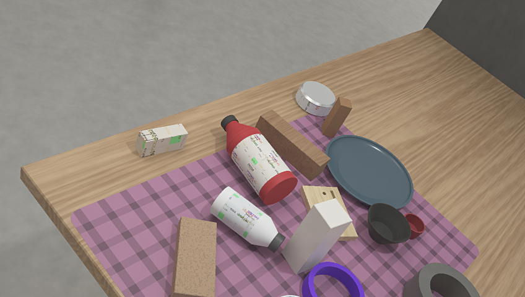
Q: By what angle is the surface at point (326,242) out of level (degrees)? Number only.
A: 90
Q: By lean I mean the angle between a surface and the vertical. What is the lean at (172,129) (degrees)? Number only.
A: 90
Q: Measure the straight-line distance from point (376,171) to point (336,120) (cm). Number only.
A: 13.0
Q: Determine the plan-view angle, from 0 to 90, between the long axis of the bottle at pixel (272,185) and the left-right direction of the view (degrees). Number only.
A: 54
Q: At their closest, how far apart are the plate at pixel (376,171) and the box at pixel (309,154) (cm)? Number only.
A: 0.8
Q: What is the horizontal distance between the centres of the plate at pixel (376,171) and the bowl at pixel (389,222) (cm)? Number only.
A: 14.4
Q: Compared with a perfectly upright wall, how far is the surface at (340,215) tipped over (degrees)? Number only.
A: 90
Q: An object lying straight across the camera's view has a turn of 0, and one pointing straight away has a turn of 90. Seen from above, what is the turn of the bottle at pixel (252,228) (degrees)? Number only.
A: 32
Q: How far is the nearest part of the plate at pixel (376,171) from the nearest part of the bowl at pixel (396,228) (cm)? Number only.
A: 1.5
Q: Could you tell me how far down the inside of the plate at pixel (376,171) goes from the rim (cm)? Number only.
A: 1.5
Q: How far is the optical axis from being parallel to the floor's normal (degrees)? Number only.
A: 50
